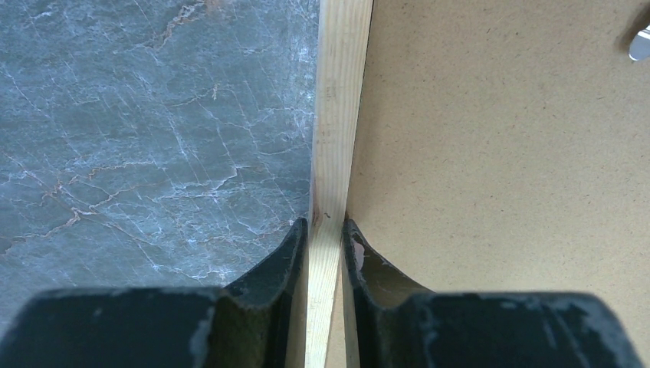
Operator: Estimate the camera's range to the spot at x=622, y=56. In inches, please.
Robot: roughly 4.4 in
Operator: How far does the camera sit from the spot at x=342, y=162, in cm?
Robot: roughly 14.2 cm
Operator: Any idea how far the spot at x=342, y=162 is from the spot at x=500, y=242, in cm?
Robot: roughly 9.3 cm
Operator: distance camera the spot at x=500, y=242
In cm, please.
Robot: roughly 16.6 cm
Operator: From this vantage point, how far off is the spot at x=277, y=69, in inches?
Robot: roughly 5.0 in
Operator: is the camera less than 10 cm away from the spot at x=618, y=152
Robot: no
